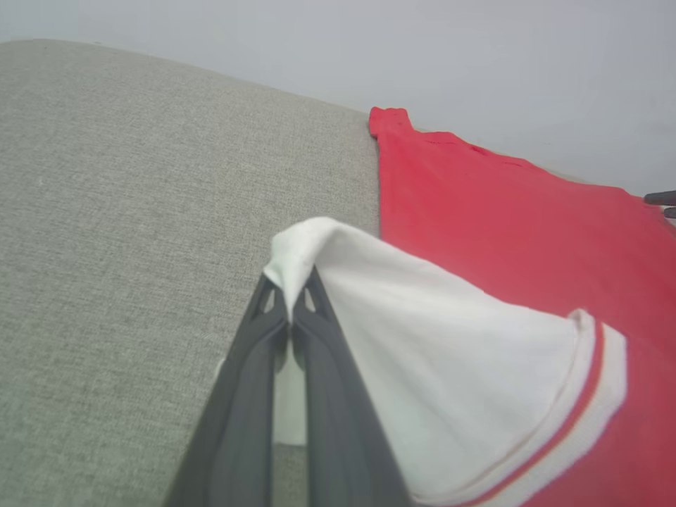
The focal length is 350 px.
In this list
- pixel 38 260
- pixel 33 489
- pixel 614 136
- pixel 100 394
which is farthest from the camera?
pixel 614 136

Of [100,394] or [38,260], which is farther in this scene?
[38,260]

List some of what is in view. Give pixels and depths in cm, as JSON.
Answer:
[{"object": "pale wall", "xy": [345, 43], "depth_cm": 49.7}]

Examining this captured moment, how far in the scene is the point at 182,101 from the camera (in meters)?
0.291

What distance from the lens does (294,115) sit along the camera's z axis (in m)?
0.339

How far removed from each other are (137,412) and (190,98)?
0.902 ft

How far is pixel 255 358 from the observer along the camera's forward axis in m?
0.067

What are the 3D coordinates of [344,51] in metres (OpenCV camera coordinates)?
(0.010, -0.301, 0.504)

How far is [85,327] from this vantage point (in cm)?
13.8

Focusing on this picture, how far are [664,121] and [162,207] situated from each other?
0.766 meters

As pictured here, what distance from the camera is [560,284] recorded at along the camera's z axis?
261 millimetres

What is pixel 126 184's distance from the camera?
7.77 inches

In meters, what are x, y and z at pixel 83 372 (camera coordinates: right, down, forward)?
(-0.101, 0.048, 0.128)

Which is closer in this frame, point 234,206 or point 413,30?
point 234,206

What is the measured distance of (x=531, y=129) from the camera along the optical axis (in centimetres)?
59.3

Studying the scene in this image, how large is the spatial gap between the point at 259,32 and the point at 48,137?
0.380m

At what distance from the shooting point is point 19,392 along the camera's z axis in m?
0.117

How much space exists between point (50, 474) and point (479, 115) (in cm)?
64.4
